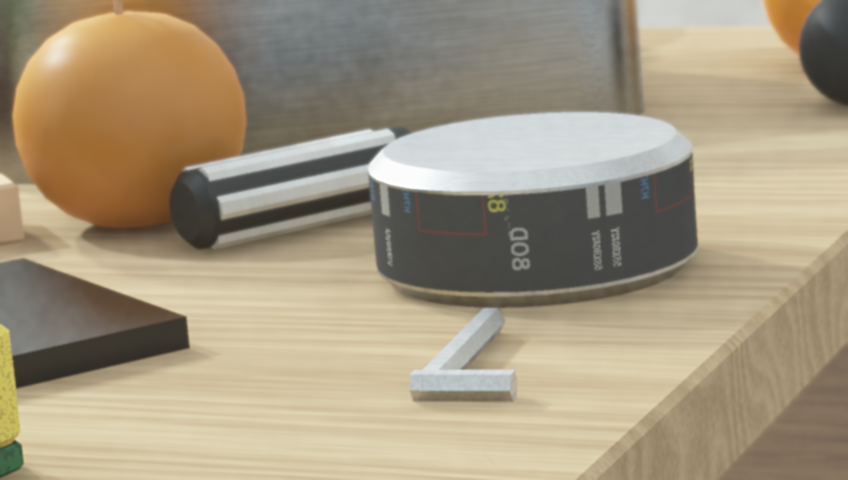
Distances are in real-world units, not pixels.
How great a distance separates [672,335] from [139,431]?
131 millimetres

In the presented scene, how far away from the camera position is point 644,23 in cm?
383.5

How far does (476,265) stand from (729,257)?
77 mm

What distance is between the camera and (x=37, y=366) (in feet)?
2.141

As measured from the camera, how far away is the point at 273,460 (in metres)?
0.578

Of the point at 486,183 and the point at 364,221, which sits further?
the point at 364,221

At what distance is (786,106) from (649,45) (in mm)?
156

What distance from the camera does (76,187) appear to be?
0.792 metres

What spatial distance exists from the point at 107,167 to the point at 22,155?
3.4 cm

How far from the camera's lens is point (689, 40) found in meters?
1.078

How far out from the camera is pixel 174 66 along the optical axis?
79.0 centimetres

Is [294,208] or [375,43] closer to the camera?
[294,208]

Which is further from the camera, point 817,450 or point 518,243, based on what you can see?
point 817,450

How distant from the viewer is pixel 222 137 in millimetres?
799

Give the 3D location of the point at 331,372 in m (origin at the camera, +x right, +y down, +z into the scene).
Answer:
(-0.022, 0.031, 0.643)

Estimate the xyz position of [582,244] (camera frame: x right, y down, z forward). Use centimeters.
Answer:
(3.9, 0.1, 68.1)

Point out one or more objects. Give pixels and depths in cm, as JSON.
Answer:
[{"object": "hex key", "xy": [455, 362], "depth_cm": 62.4}]

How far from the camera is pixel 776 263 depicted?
712 mm
